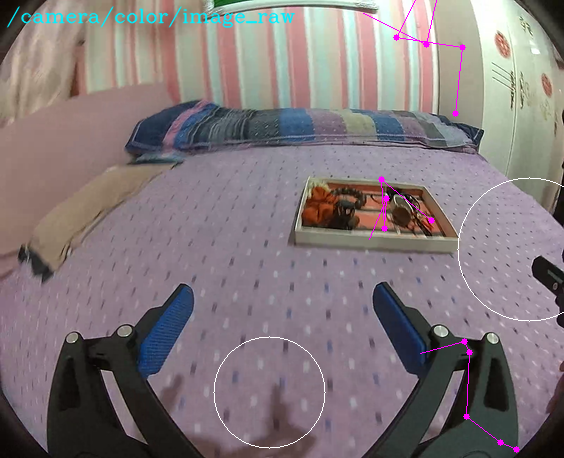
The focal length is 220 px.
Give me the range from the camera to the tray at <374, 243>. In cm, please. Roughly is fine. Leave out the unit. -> 37
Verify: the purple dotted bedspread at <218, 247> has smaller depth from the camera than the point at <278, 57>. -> yes
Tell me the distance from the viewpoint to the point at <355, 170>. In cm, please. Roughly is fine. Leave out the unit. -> 69
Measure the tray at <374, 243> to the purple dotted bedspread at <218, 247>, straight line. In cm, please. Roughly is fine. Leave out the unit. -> 29
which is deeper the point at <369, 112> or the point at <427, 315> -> point at <369, 112>
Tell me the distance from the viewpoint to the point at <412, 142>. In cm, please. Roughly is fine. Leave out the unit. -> 97
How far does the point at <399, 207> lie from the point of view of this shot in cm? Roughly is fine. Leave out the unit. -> 41
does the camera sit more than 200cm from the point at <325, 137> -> no
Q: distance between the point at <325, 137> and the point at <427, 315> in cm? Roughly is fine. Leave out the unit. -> 94
